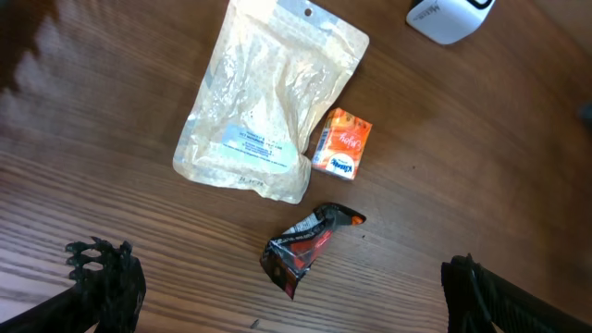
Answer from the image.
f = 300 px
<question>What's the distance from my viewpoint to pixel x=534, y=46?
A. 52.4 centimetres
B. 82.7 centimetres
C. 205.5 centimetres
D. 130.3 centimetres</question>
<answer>A.</answer>
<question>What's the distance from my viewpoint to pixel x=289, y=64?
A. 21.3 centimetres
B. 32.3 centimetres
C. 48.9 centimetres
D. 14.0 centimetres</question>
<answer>B.</answer>
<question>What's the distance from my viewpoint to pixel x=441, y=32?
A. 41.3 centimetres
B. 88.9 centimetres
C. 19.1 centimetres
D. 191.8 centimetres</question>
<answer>A.</answer>
